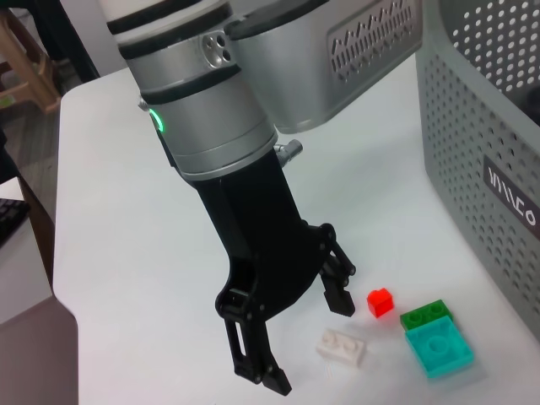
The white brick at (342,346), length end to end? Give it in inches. ~1.3 inches
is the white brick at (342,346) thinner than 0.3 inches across no
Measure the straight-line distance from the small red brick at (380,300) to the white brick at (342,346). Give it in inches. ~1.6 inches
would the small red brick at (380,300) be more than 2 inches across no
